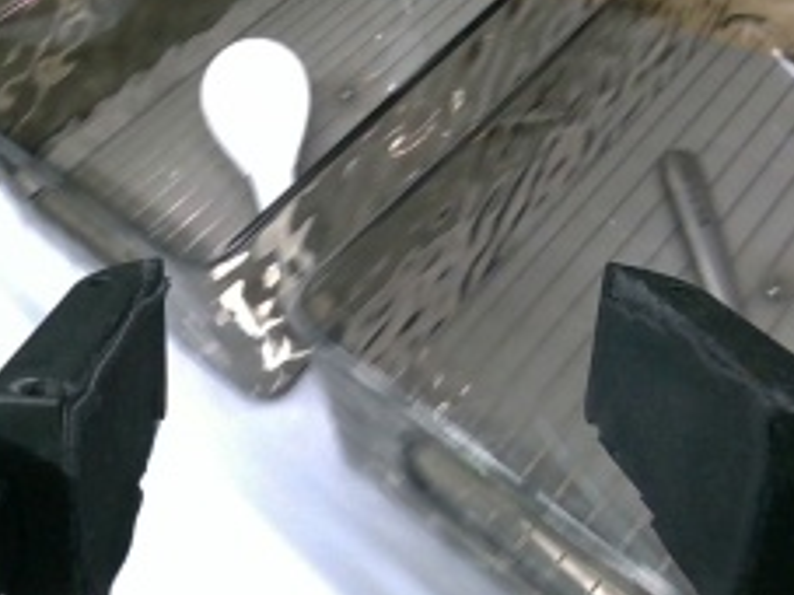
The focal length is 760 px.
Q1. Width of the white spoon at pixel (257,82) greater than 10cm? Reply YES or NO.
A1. NO

